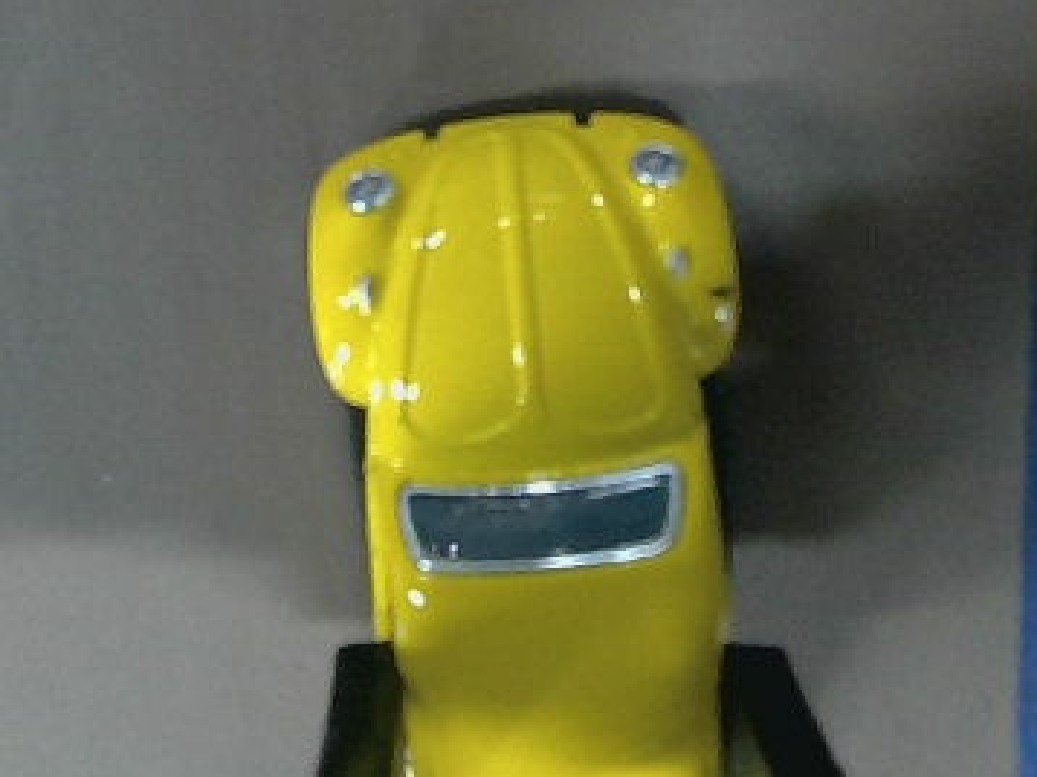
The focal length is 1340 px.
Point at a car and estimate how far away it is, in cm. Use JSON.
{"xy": [528, 404], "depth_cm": 14.6}
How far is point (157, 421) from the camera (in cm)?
17.3
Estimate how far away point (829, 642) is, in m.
0.182
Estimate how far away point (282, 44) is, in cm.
15.9
